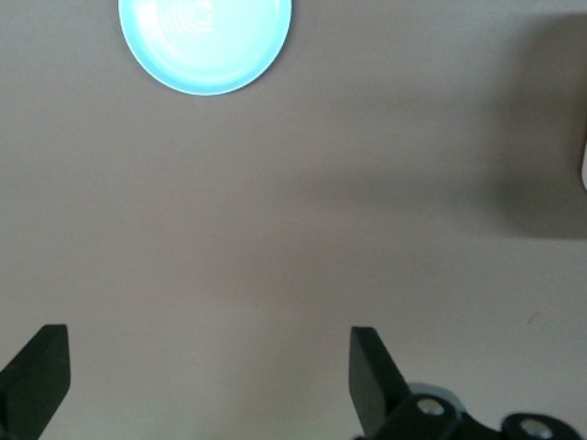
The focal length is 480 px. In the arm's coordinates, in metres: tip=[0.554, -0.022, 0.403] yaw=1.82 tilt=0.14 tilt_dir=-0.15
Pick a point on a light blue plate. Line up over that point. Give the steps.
Light blue plate: pixel (206, 1)
Going straight down, the gripper lands at: (248, 152)
Offset right in the picture ≈ -0.044 m
Offset up in the picture ≈ 0.169 m
Picture right, in the arm's axes = (cos(yaw), sin(yaw)) = (cos(1.82), sin(1.82)) = (-0.247, 0.969)
Picture up, in the arm's axes = (-sin(yaw), cos(yaw)) = (-0.969, -0.247)
Move = offset right · picture right + offset up · picture up = -0.044 · (-0.247, 0.969) + 0.169 · (-0.969, -0.247) = (-0.153, -0.084) m
New position = tip + move = (0.554, -0.022) + (-0.153, -0.084) = (0.401, -0.106) m
Length of the move = √((-0.153)² + (-0.084)²) = 0.175 m
Lined up before the move (within 0.02 m)? 0.175 ≥ 0.02, so no
